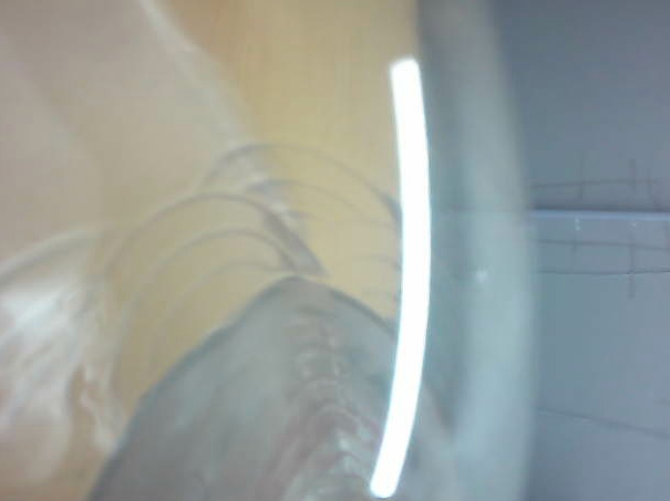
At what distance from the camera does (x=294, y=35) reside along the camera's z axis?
0.326m

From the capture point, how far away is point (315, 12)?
0.353 m

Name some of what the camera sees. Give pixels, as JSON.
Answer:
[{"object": "blurred clear bottle", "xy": [258, 324]}]

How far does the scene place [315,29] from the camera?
354mm

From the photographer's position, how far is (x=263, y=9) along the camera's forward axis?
0.293 meters

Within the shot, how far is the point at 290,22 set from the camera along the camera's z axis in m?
0.323

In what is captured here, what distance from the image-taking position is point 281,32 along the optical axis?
313 mm
